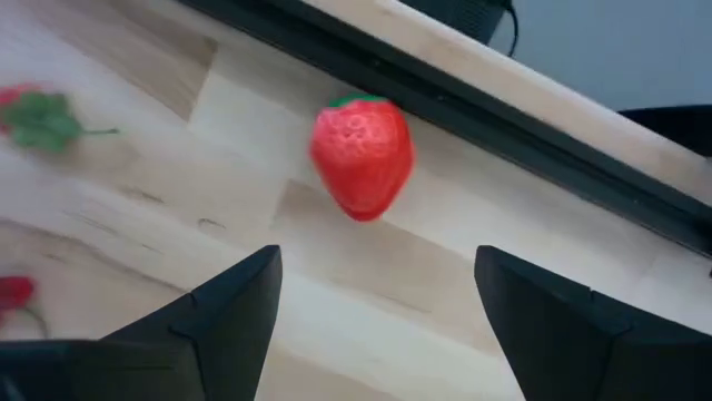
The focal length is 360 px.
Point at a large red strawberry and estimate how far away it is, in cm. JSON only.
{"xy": [362, 145], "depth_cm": 13.6}
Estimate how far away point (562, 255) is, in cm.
18.8
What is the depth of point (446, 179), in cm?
17.9
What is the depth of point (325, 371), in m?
0.197
